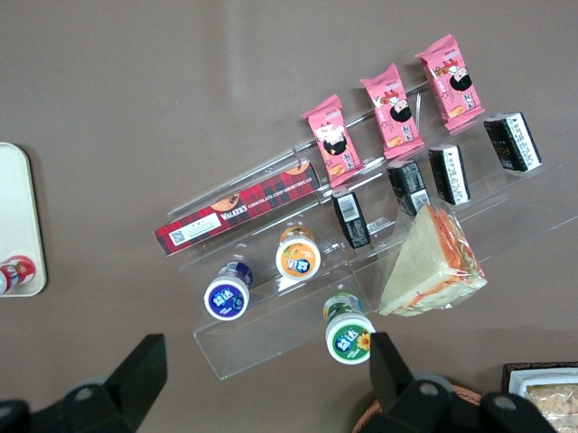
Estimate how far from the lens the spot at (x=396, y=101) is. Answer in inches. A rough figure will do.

Depth: 19 inches.

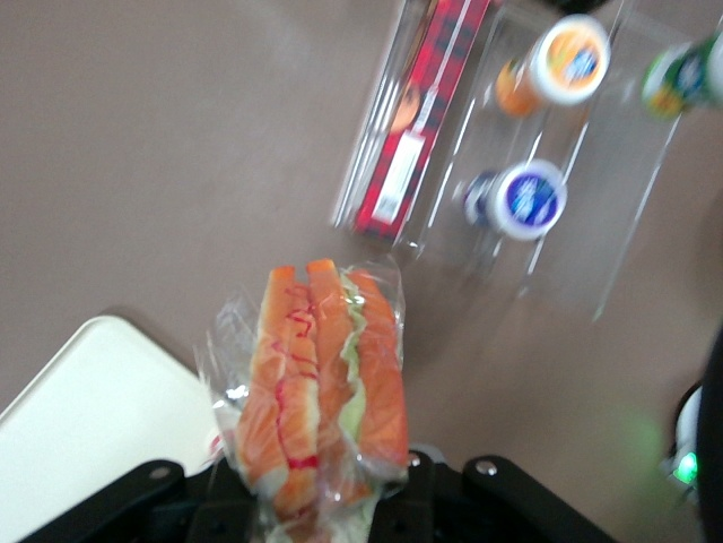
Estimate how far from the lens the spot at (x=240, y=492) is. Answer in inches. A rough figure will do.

Depth: 4 inches.

